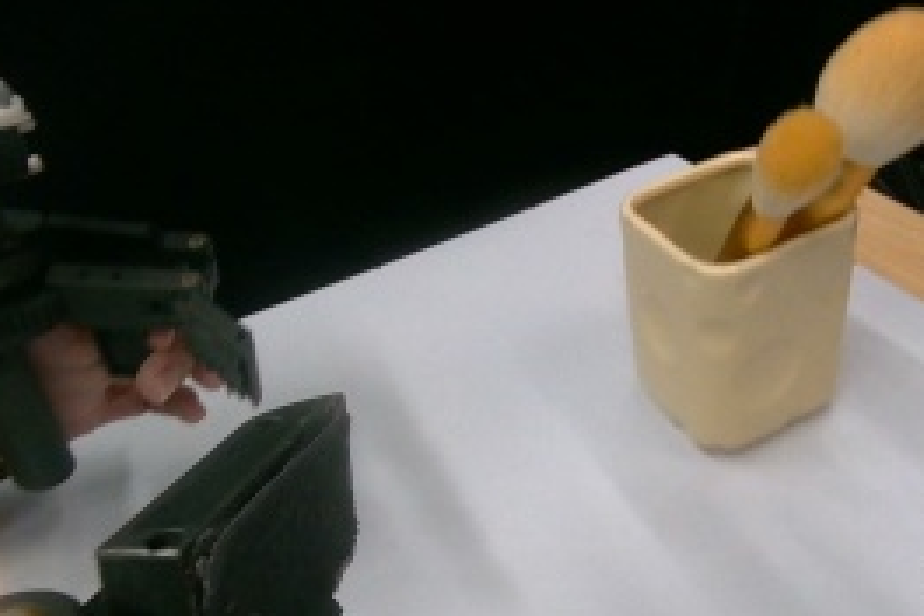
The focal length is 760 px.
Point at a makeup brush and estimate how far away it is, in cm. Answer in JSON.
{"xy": [799, 152], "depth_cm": 25.0}
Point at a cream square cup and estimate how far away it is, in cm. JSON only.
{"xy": [736, 323], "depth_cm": 30.5}
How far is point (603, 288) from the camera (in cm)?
47.9
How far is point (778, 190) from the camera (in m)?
0.257
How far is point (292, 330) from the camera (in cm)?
49.4
